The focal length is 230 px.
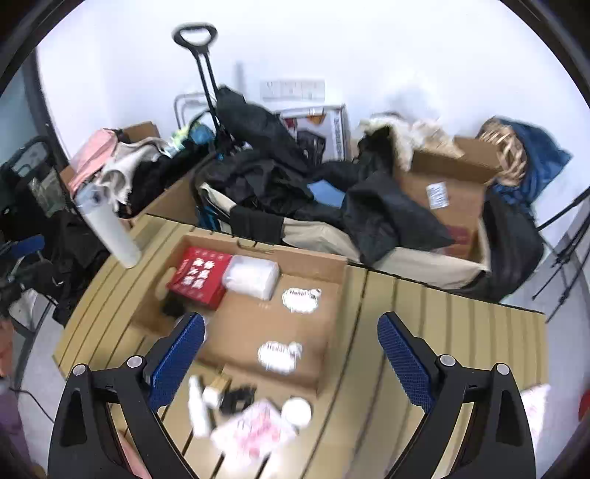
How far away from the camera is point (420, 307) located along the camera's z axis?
34.5 cm

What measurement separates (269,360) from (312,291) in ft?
0.45

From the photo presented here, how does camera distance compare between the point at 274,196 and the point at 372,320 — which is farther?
the point at 274,196

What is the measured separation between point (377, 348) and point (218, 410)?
0.853ft

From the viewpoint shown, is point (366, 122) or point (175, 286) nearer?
point (175, 286)

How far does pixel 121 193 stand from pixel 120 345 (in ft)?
1.63

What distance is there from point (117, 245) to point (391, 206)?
0.55 m

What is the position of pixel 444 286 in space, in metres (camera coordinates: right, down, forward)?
(0.322, 0.078, 0.393)

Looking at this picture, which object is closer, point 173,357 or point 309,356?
point 173,357

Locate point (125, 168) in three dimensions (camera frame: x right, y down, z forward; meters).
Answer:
(-0.503, -0.245, 0.518)

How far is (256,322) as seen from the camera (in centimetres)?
35.2

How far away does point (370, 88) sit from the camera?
0.57m

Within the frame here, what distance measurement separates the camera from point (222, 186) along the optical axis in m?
0.58

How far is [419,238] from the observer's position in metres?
0.35

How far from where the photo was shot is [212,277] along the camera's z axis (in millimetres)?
374

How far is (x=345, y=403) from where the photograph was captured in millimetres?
262

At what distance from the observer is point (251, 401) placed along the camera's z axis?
265 mm

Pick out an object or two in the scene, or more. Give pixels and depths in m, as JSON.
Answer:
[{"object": "tray", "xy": [254, 306], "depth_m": 0.371}]
